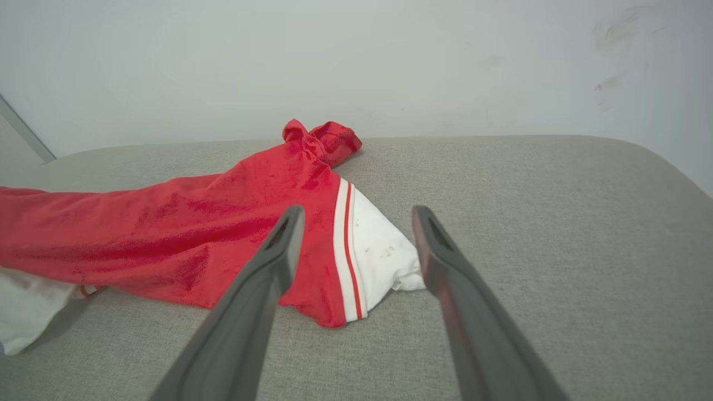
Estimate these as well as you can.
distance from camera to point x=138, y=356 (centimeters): 20.3
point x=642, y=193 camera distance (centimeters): 28.3
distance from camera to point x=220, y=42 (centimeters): 51.9
